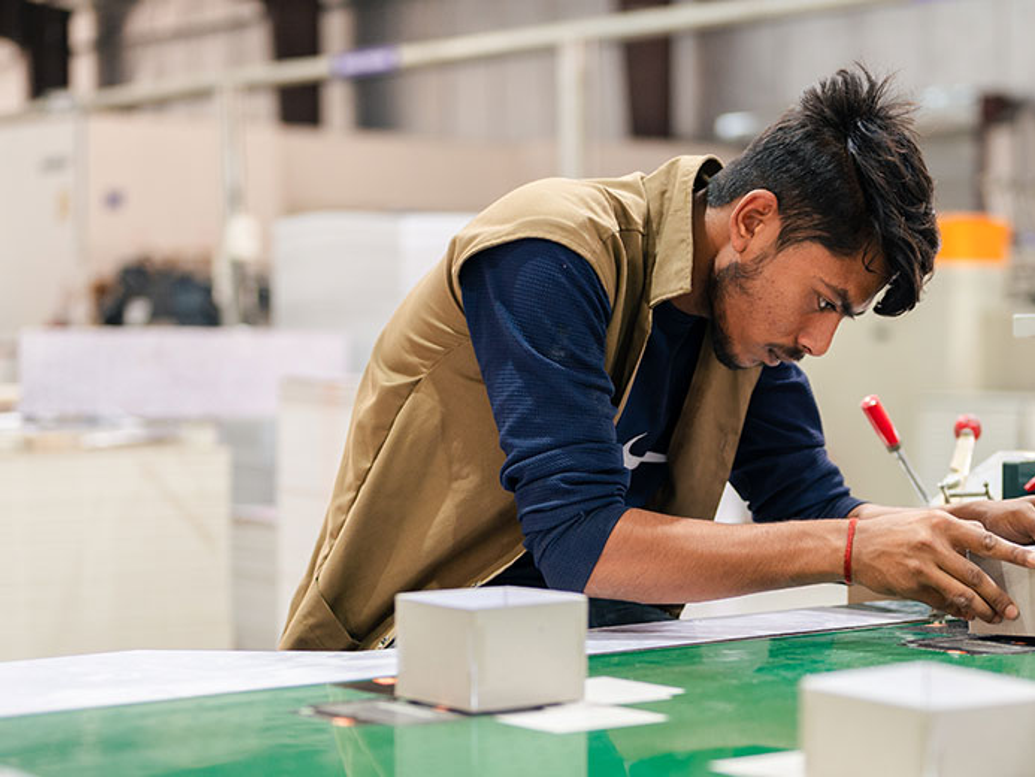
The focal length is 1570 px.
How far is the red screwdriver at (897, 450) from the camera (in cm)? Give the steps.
Edges: (866, 396), (924, 504)
Physical size across the line of sight: about 16.1 cm
Size in the image = sqrt((924 - 866)^2 + (504 - 396)^2) = 123 px
Depth = focal length * physical size / size in the image = 1570 * 16.1 / 123 = 205.5 cm
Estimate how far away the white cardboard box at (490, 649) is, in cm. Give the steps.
Edges: (395, 649), (586, 649)
Physical size across the line of sight: about 16.1 cm
Size in the image = 586 - 395 = 191 px
Depth = focal length * physical size / size in the image = 1570 * 16.1 / 191 = 132.3 cm
